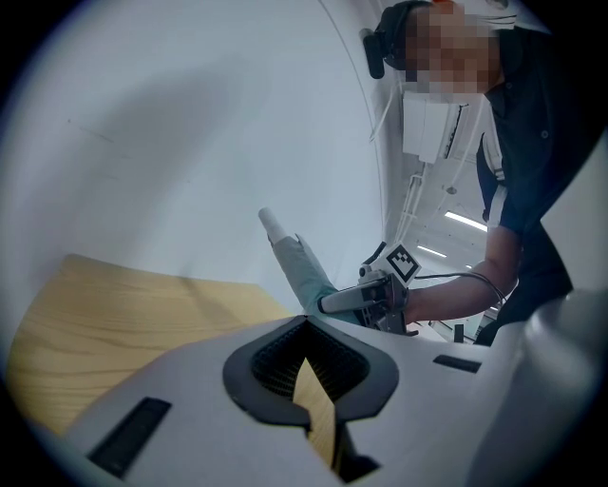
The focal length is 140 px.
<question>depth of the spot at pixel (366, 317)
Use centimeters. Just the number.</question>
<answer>20.8</answer>
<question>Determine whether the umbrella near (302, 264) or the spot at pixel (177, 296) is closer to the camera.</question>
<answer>umbrella near (302, 264)</answer>
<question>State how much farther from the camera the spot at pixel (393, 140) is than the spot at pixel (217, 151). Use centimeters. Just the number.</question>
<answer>154.3</answer>
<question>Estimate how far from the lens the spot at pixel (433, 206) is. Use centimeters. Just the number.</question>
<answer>338.4</answer>
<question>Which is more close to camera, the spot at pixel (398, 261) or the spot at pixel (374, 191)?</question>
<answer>spot at pixel (398, 261)</answer>
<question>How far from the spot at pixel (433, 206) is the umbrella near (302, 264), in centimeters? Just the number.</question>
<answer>512.4</answer>
